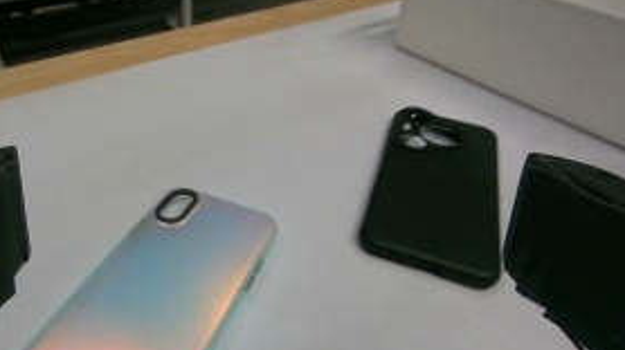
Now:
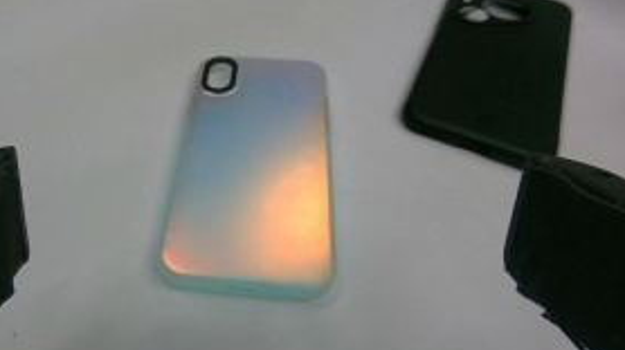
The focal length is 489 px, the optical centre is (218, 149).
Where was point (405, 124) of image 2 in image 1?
[362, 247]
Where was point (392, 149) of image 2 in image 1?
[352, 272]
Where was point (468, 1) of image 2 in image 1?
[408, 128]
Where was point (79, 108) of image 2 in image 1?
[52, 242]
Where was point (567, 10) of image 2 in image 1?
[493, 135]
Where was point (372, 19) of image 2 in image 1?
[324, 146]
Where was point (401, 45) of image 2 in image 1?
[352, 171]
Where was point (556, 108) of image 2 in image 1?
[494, 228]
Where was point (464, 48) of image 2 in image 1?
[408, 172]
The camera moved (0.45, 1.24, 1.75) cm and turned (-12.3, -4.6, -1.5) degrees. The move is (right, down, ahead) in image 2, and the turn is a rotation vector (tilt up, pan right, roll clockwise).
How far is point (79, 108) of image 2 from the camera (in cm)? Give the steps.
In image 1: (52, 242)
Lens distortion: small
Without the rotation = (52, 242) rotated by (12.3, 4.6, 1.5) degrees = (96, 131)
Shift in y = 131 - 108 = 23 px
Pixels from centre = 131 - 149 = -18 px
Depth = (focal length × move down - pixels from centre × move ahead) / shift = (489 × 1.24 - (-18) × 1.75) / 23 = (606.36 - (-31.5)) / 23 = 637.86 / 23 = 27.7 cm
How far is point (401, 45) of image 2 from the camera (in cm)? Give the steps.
In image 1: (352, 171)
Lens distortion: small
Without the rotation = (352, 171) rotated by (12.3, 4.6, 1.5) degrees = (398, 69)
Shift in y = 69 - 45 = 24 px
Pixels from centre = 69 - 149 = -80 px
Depth = (focal length × move down - pixels from centre × move ahead) / shift = (489 × 1.24 - (-80) × 1.75) / 24 = (606.36 - (-140)) / 24 = 746.36 / 24 = 31.1 cm
